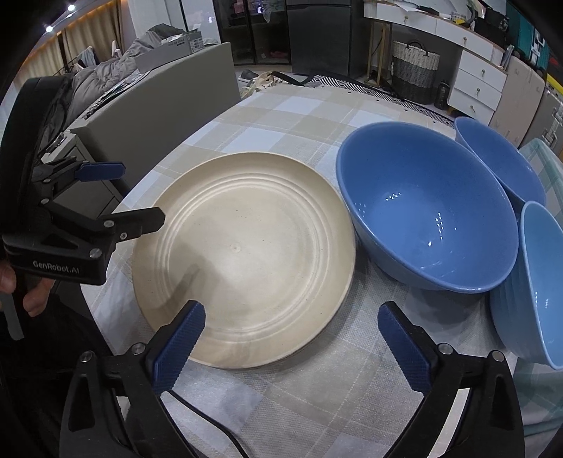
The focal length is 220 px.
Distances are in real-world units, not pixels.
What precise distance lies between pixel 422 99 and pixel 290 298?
1.674 m

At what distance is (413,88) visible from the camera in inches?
40.07

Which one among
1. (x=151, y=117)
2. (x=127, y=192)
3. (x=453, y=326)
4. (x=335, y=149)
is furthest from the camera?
(x=127, y=192)

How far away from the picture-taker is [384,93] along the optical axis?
1.145m

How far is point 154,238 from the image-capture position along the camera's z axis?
0.180m

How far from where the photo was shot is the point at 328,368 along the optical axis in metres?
0.151

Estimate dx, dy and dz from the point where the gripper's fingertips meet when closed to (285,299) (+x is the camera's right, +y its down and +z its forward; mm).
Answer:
(-5, 7, 35)

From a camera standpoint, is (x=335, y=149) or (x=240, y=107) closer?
(x=335, y=149)

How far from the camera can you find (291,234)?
0.190 m

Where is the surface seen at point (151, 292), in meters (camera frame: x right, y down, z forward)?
(-0.120, 0.042, 0.154)

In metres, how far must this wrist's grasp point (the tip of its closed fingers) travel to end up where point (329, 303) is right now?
0.029

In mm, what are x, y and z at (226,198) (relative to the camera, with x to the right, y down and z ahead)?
(-68, -47, 216)

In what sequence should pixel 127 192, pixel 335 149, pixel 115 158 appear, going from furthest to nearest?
pixel 127 192 > pixel 115 158 > pixel 335 149

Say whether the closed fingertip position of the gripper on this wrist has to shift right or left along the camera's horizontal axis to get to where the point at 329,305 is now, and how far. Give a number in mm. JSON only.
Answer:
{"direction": "right", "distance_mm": 25}

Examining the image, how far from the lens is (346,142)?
143 millimetres

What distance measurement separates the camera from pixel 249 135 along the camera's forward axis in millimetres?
306

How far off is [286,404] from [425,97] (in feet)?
5.754

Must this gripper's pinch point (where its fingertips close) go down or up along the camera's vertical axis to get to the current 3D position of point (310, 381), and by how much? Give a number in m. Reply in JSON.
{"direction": "down", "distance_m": 0.073}

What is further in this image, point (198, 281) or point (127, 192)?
point (127, 192)

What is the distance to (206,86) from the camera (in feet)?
1.345

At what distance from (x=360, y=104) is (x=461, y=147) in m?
0.266

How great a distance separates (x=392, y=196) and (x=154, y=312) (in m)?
0.239

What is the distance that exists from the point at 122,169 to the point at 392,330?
0.261 metres

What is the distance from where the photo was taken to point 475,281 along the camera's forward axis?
4.61 inches

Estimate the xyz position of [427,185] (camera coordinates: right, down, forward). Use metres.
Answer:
(0.141, -0.060, 0.187)

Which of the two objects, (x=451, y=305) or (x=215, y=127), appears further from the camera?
(x=215, y=127)

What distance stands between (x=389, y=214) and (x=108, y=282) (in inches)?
13.10
